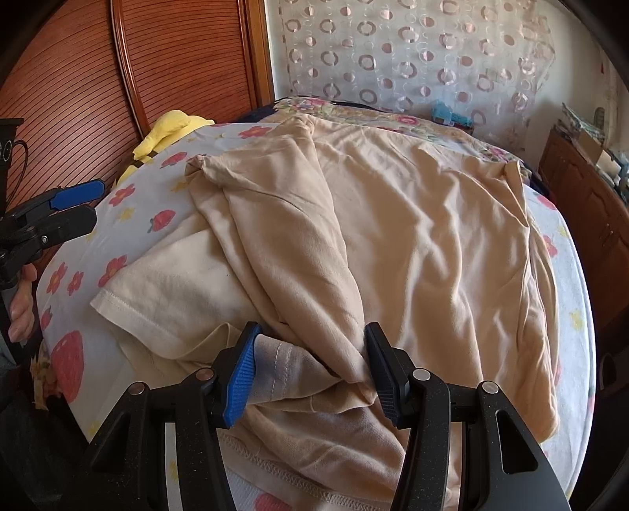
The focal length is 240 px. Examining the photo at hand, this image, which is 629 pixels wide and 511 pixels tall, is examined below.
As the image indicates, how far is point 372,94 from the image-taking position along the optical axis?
5.034 ft

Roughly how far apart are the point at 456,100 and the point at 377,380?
202.6 cm

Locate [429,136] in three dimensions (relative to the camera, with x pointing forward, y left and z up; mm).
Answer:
(912, -542, 611)

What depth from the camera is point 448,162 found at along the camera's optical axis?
0.806 ft

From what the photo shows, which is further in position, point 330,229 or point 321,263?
point 330,229

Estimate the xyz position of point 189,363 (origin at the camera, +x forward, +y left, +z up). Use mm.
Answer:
(123, 73, -56)

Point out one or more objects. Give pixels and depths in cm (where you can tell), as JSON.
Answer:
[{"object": "garment", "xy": [413, 244], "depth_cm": 15.8}, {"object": "wooden wardrobe", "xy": [117, 79]}]

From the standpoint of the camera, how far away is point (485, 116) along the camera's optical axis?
47.53 inches

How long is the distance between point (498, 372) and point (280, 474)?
0.136 m

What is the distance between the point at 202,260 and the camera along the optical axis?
0.147 m

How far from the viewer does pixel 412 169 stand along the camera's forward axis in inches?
9.46

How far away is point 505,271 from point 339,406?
15.6cm

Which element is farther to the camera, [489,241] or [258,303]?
[489,241]

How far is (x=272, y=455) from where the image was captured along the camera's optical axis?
0.096 meters

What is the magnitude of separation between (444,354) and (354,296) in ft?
0.211

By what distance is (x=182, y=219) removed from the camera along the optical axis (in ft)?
0.722

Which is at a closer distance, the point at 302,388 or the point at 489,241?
the point at 302,388

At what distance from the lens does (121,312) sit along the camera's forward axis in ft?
0.408
